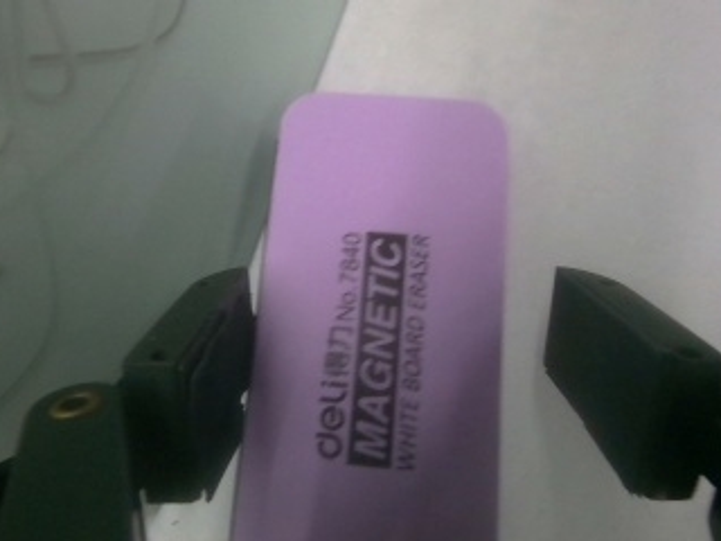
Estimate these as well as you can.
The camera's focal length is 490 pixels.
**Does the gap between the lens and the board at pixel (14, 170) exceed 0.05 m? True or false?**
True.

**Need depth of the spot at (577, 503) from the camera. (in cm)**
12 cm.

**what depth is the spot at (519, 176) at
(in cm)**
13 cm.

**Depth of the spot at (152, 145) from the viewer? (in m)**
0.09 m.

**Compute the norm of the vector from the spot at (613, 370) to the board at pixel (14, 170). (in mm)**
97 mm.

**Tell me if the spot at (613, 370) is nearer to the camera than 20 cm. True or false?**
True.

